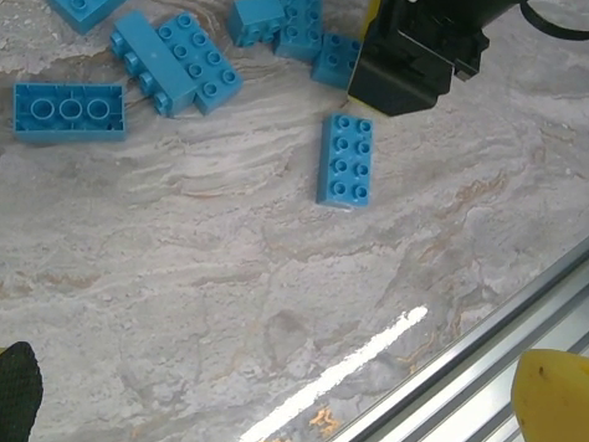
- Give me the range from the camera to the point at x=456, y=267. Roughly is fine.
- 0.38 metres
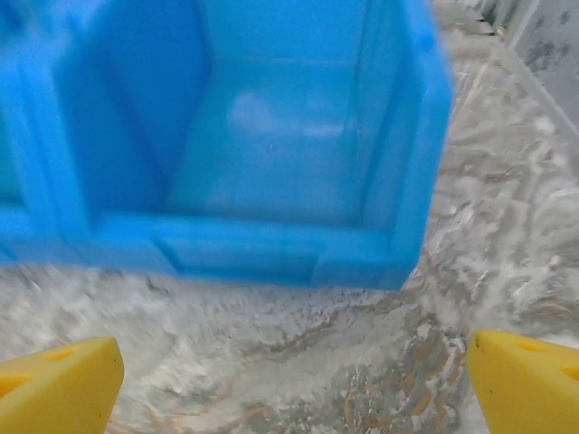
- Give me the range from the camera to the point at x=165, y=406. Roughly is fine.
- 0.16 metres
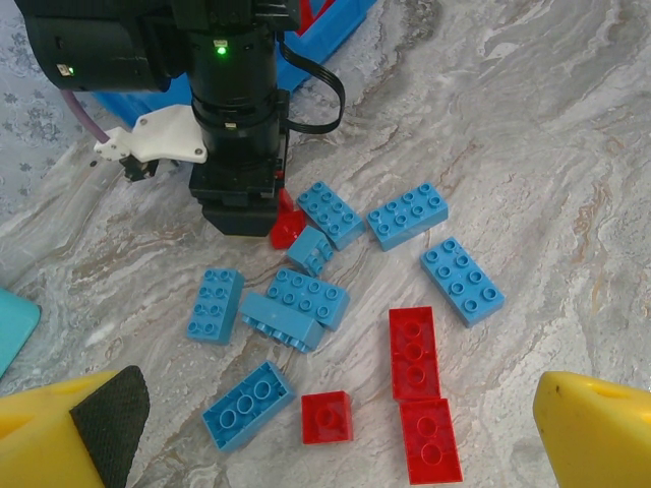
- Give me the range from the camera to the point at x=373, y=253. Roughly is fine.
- 0.35 metres
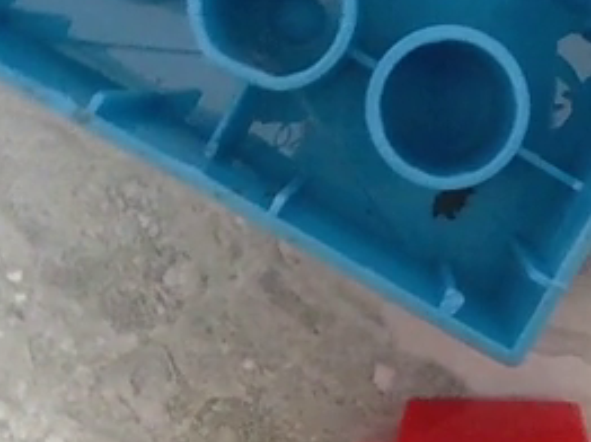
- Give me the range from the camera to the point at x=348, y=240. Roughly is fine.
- 0.08 metres
